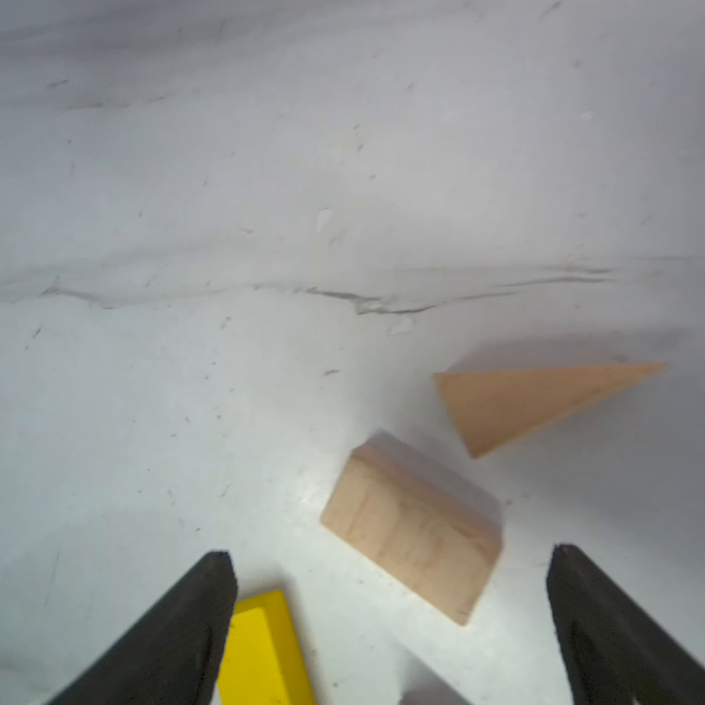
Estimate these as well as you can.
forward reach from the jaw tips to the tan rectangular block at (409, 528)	0.04 metres
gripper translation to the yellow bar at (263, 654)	Left 0.05 metres, then down 0.08 metres, then forward 0.02 metres
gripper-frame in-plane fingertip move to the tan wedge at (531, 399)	Right 0.04 metres, then up 0.02 metres
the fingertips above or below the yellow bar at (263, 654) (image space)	Above
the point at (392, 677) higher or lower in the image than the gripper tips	Lower
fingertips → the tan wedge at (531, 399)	0.06 metres
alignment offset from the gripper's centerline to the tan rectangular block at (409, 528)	Right 0.01 metres, then down 0.03 metres
